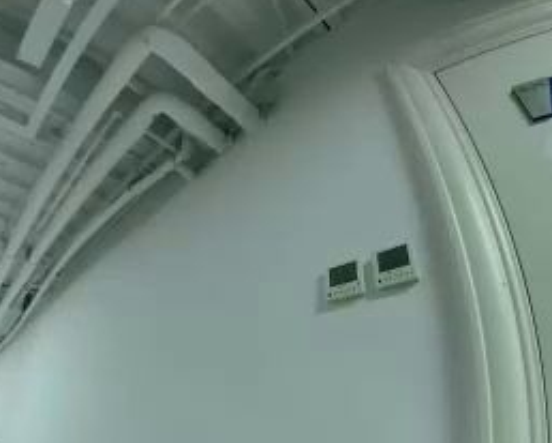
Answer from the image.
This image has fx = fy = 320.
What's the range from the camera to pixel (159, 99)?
49.9 in
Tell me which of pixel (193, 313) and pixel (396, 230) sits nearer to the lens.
pixel (396, 230)
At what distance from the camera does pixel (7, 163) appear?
68.0 in
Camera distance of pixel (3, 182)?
71.9 in
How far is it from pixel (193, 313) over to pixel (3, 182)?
72.5 in
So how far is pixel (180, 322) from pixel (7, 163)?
66.5 in
